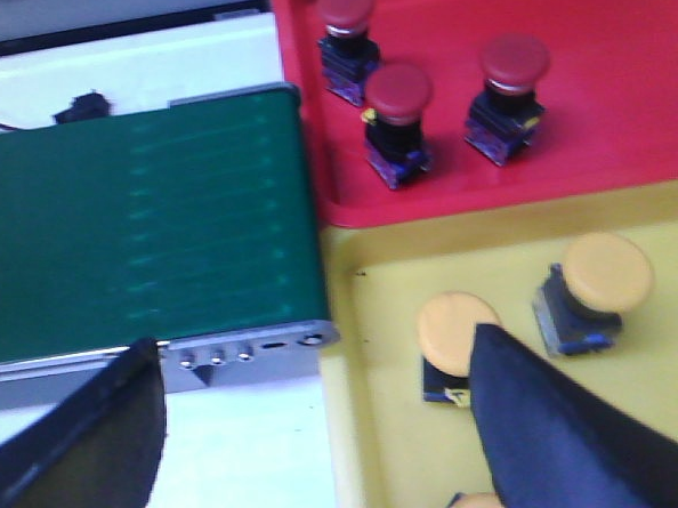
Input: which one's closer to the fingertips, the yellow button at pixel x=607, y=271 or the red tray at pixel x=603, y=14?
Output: yellow button
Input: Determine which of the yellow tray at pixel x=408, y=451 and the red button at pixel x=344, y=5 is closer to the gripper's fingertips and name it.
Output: yellow tray
